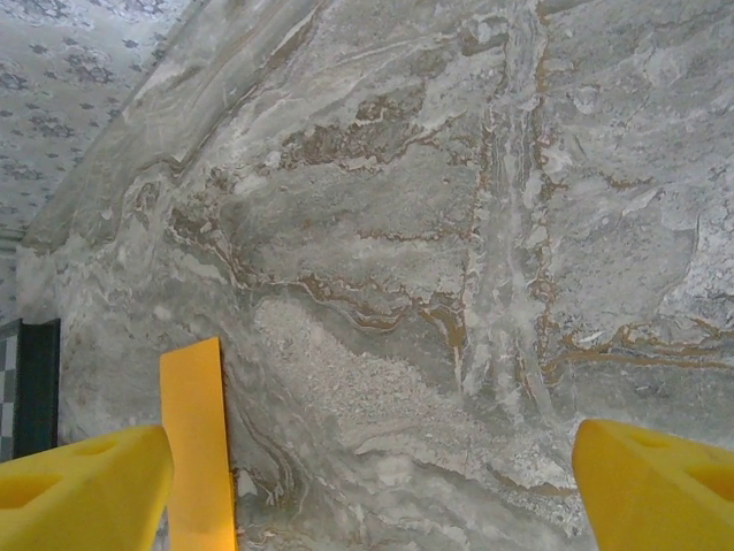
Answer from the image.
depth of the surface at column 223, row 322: 35.0 cm
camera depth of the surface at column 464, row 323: 22.4 cm
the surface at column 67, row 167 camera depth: 62.3 cm
